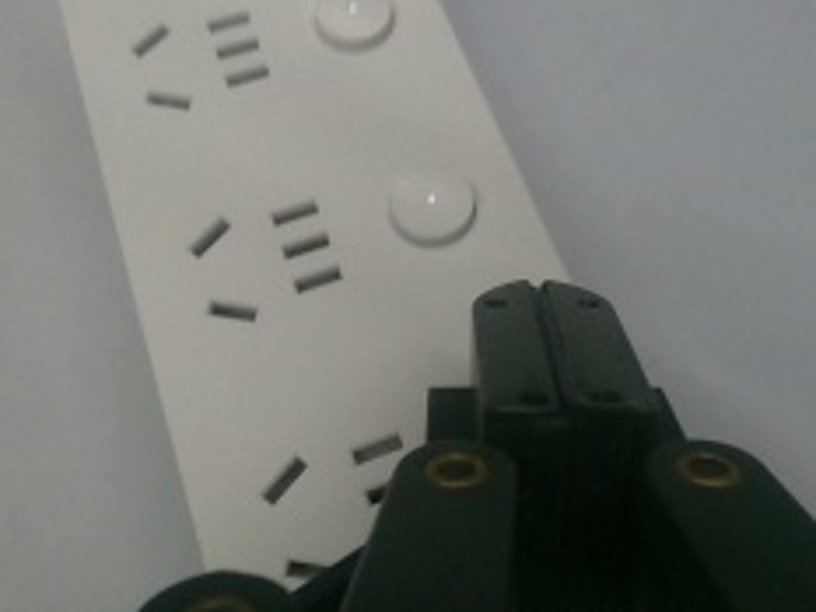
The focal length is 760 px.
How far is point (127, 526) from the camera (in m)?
0.137
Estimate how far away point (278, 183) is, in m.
0.127
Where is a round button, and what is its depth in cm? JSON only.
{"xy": [355, 8], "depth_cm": 13.8}
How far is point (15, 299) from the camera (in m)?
0.150
